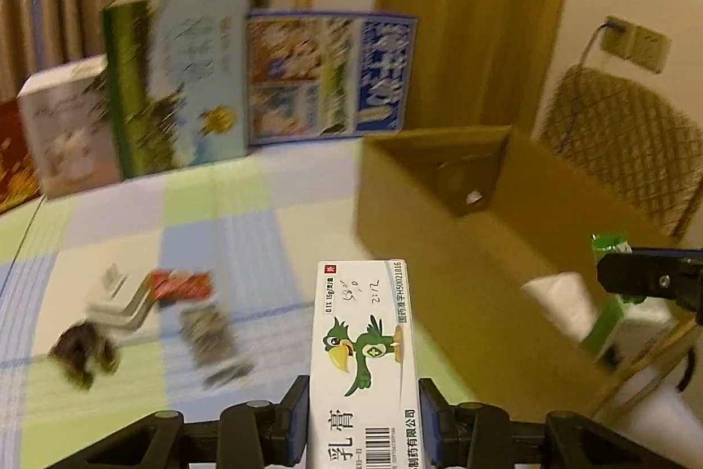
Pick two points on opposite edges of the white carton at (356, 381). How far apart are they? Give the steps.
True size ≈ 3.6 cm
Endpoints: (310, 381), (416, 381)
Apparent size = 416 − 310 = 106 px
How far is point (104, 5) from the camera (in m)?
0.950
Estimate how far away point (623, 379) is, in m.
0.205
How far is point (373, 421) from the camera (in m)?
0.133
